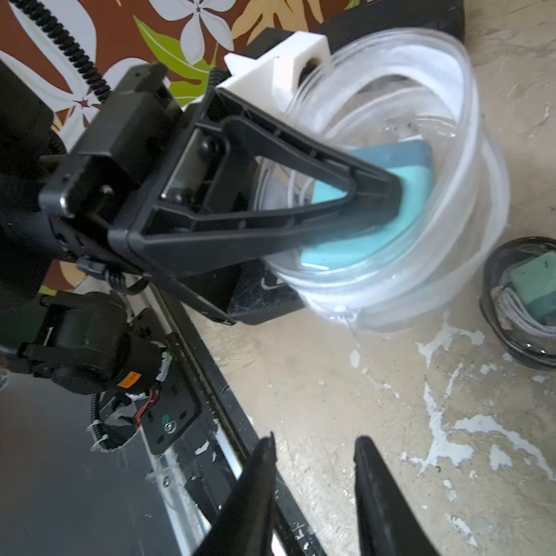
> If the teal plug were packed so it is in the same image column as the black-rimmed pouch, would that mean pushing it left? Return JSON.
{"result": "no"}
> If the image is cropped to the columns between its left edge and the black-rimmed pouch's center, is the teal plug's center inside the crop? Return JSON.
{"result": "yes"}
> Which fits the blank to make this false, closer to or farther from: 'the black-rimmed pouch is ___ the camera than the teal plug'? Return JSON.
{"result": "closer to"}
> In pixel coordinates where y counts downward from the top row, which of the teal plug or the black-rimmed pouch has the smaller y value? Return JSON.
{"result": "the teal plug"}
